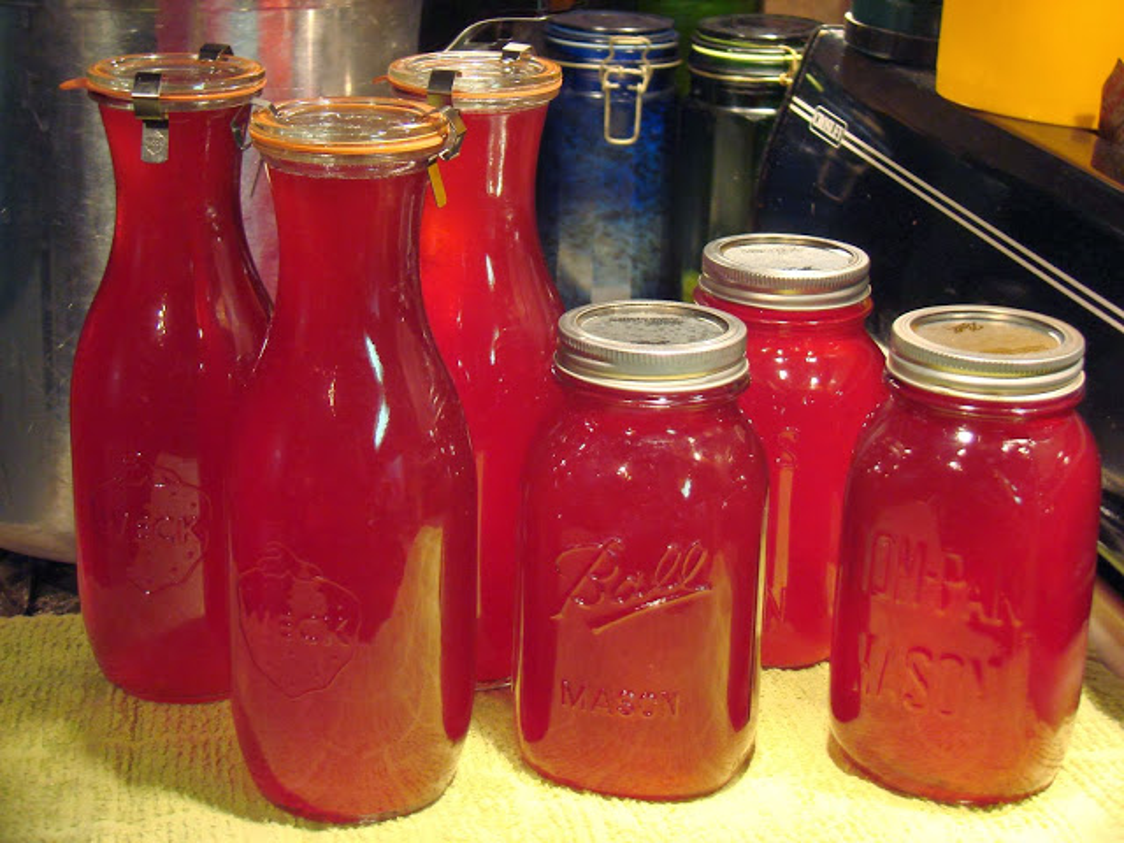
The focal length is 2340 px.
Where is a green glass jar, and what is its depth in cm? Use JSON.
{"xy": [731, 123], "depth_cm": 124.9}
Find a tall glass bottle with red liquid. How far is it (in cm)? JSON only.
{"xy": [350, 483], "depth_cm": 81.2}
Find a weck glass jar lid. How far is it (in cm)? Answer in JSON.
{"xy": [350, 129], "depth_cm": 80.5}
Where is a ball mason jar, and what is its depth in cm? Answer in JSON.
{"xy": [641, 557], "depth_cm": 83.8}
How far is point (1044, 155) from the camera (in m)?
0.968
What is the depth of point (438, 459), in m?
0.827
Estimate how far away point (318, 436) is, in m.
0.810
